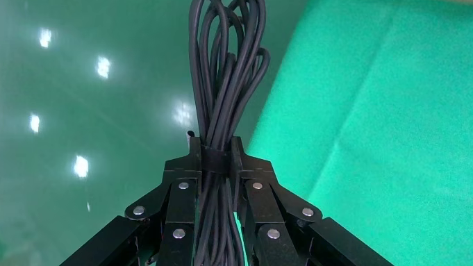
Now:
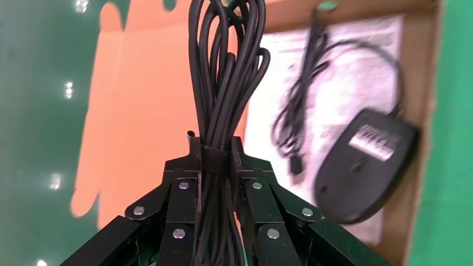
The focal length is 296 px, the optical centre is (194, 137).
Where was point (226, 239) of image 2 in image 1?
moved
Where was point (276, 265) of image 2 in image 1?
on the gripper
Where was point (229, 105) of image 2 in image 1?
moved
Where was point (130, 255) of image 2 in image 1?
on the gripper
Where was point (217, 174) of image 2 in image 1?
moved
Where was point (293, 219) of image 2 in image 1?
on the gripper
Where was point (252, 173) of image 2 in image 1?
on the gripper
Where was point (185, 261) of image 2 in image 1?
on the gripper
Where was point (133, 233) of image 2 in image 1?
on the gripper
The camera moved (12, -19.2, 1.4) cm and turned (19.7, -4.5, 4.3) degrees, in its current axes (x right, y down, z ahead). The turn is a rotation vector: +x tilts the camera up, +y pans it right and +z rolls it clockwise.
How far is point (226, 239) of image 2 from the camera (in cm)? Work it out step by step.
Same point in image 1: it moved, so can't triangulate
Estimated depth ≈ 15.1 cm
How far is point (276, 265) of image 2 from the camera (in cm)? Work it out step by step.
Same point in image 1: it moves with the camera, so can't triangulate
Estimated depth ≈ 8.2 cm
